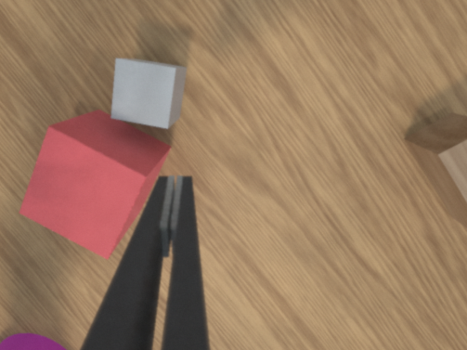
After a 1 centimeter push forward along its pointing axis, is the end effector still shy of the block at [460, 168]?
Yes.
Starting from the current fingertip position, how should the arm move in the gripper frame to reach the spot at [273, 339]? Answer in cm. Use signs: + is left and up and forward.
[-6.6, -17.3, 3.8]
how much up/down does the arm need to go, in the gripper frame, to face the spot at [268, 316] straight on
Answer in cm. Use signs: + is up.
-15.3
From what the wrist cam shows, up or down to be dead-on the cube at [148, 92]?
up
I wonder which is closer to the gripper fingertips, the block at [93, 179] or the spot at [160, 24].
block at [93, 179]
How far in front of the end effector tip, along its axis, is the cube at [148, 92]? Answer in cm.
6.1
